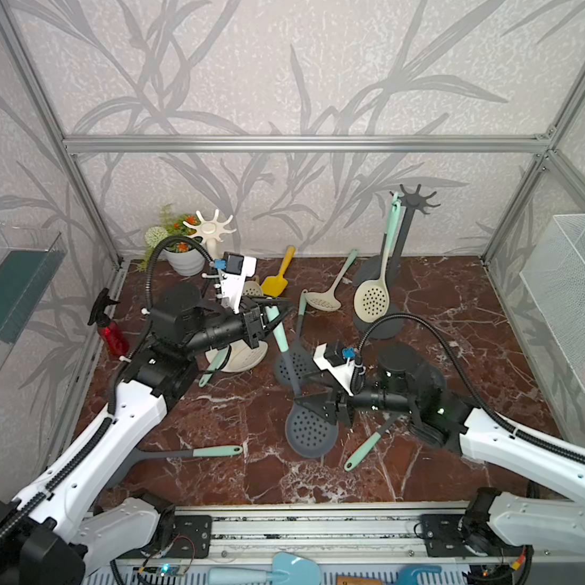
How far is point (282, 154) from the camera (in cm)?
100.8
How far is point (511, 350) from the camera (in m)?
1.020
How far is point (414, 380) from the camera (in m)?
0.562
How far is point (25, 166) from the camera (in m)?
0.858
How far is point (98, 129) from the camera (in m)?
0.948
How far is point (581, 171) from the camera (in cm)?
89.2
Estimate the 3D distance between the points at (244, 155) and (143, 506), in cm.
80.1
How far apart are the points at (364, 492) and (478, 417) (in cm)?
36.6
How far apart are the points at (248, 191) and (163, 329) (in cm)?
65.1
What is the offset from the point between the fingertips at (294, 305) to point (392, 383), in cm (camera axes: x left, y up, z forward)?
-14.6, -11.5, -7.6
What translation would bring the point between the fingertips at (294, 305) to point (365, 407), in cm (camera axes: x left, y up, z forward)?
-11.7, -16.7, -2.2
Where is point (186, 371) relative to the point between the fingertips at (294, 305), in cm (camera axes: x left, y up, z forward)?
15.4, -8.9, -11.4
